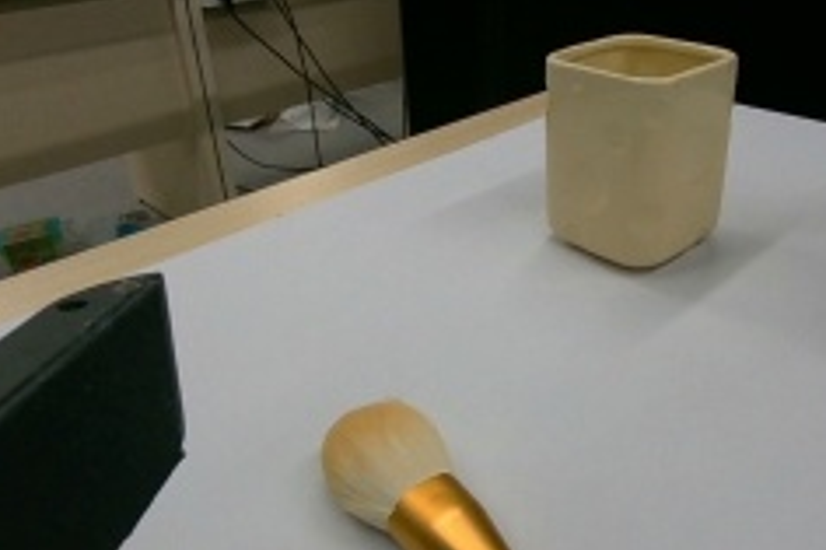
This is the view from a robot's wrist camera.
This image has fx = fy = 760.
Would the gold ferrule slide through a gap that the cup only barely fits through?
=> yes
A person stands across from the camera looking straight at it. To that person, is the gold ferrule on the left or right side of the cup?
=> right
The cup would end up on which side, right or left, if the picture were turned through 180°?
=> left
Does the cup fall short of being as far from the camera as the gold ferrule?
=> no
